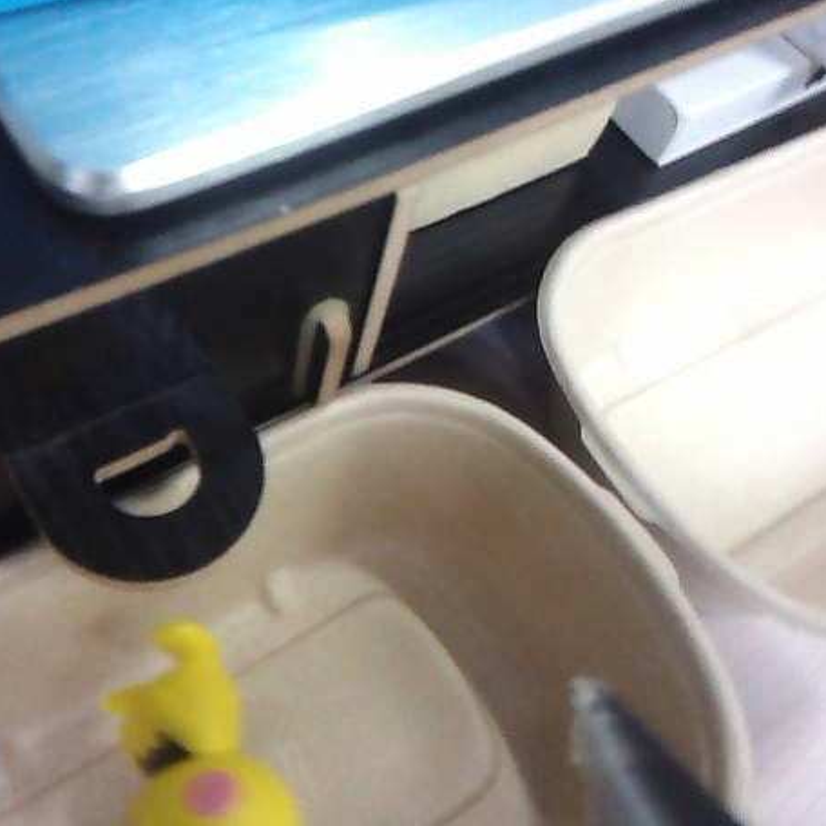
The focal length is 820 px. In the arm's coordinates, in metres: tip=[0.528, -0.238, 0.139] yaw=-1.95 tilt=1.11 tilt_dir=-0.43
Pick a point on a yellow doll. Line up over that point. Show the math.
Yellow doll: at (196, 754)
Spot straight below the gripper: (265, 802)
Gap right in the picture ≈ -0.013 m
Gap up in the picture ≈ 0.008 m
Picture right, in the arm's axes = (cos(yaw), sin(yaw)) = (cos(-1.95), sin(-1.95)) = (-0.370, -0.929)
Picture up, in the arm's axes = (-sin(yaw), cos(yaw)) = (0.929, -0.370)
Move = gap right × picture right + gap up × picture up = -0.013 × (-0.370, -0.929) + 0.008 × (0.929, -0.370) = (0.012, 0.009) m
Goal = tip + move = (0.528, -0.238) + (0.012, 0.009) = (0.540, -0.229) m
Distance to move = √(0.012² + 0.009²) = 0.015 m
Lined up before moving (within 0.02 m)? 0.015 < 0.02, so yes
